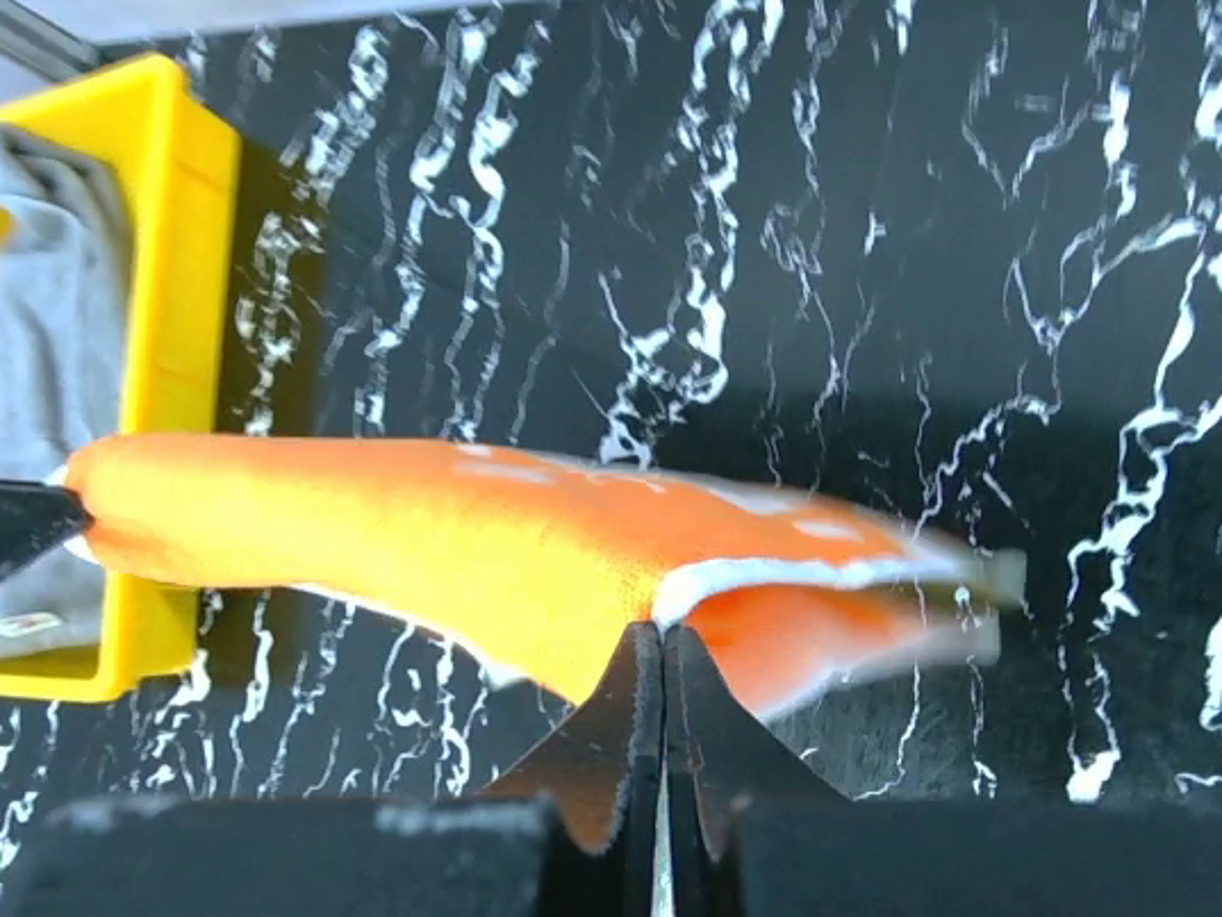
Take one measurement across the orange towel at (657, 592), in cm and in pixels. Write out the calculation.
Actual size ≈ 32.6 cm
Edge pixels: (87, 508), (994, 642)
Apparent size = √((994 − 87)² + (642 − 508)²) = 917 px
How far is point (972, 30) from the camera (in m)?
0.388
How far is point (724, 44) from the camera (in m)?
0.436
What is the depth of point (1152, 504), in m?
0.338
